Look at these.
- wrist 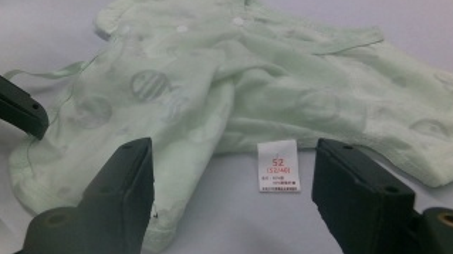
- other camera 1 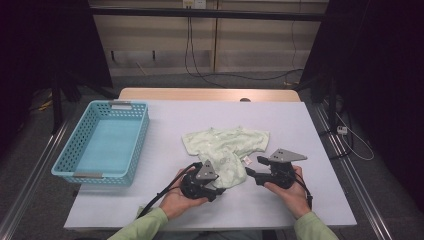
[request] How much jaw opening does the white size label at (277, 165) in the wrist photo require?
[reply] 0.02 m.
